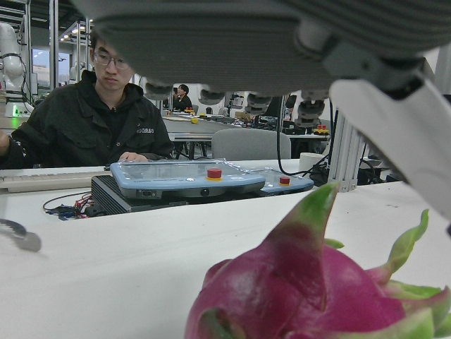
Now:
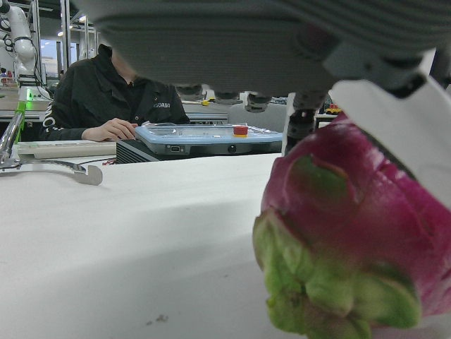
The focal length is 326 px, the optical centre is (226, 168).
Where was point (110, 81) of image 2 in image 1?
[94, 107]
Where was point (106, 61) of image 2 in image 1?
[88, 87]
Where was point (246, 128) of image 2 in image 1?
[220, 171]
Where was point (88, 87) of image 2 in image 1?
[70, 112]
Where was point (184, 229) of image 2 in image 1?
[128, 319]
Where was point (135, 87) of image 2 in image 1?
[118, 112]
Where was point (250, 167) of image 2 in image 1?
[217, 220]
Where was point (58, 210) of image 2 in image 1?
[2, 292]
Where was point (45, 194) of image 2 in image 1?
out of view
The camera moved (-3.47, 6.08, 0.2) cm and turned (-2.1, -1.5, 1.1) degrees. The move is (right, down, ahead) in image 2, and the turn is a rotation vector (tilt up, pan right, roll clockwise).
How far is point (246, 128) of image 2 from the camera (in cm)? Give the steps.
Match in image 1: (220, 171)
Lens distortion: small
With the camera's turn undone = (220, 171) rotated by (2.1, 1.5, -1.1) degrees = (228, 159)
Disparity in y = 159 - 128 = 31 px
Pixels from centre = 159 - 168 = -9 px
Depth = (focal length * move down - pixels from centre * move ahead) / disparity = (326 * 6.08 - (-9) * 0.2) / 31 = (1982.08 - (-1.8)) / 31 = 1983.88 / 31 = 64.0 cm
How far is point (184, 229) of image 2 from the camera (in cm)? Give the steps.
Match in image 1: (128, 319)
Lens distortion: small
With the camera's turn undone = (128, 319) rotated by (2.1, 1.5, -1.1) degrees = (141, 305)
Disparity in y = 305 - 229 = 76 px
Pixels from centre = 305 - 168 = 137 px
Depth = (focal length * move down - pixels from centre * move ahead) / disparity = (326 * 6.08 - 137 * 0.2) / 76 = (1982.08 - 27.4) / 76 = 1954.68 / 76 = 25.7 cm
